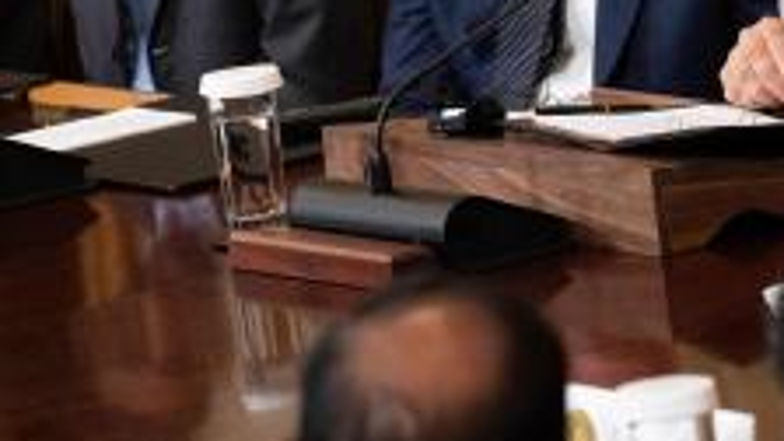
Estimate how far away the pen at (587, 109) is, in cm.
592.6
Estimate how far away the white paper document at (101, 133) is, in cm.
680.5
